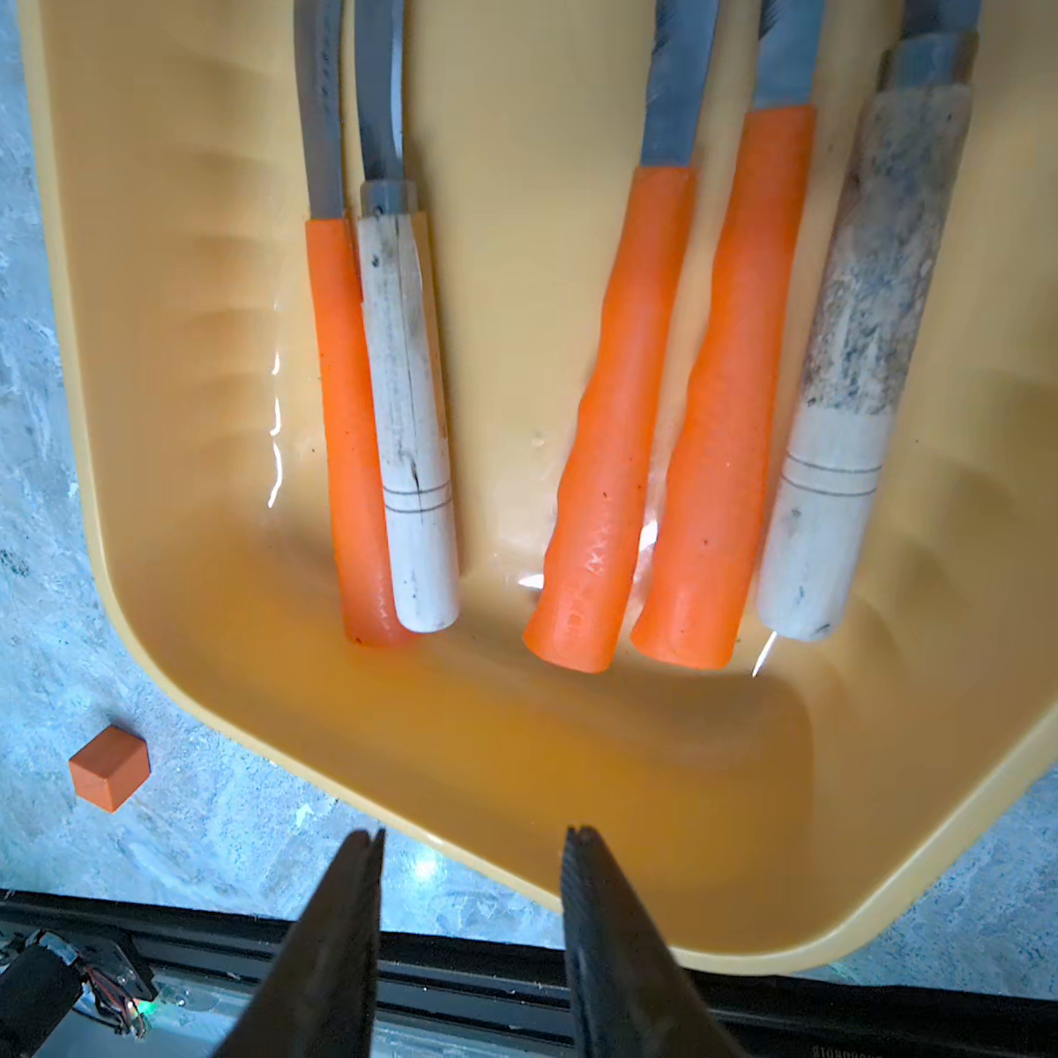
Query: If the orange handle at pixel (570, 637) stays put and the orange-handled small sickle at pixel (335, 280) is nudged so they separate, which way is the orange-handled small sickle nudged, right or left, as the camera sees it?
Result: left
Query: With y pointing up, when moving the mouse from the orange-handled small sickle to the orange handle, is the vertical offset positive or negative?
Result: negative
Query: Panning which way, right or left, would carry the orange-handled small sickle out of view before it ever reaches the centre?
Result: right
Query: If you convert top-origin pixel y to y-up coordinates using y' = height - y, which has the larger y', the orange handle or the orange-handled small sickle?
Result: the orange-handled small sickle
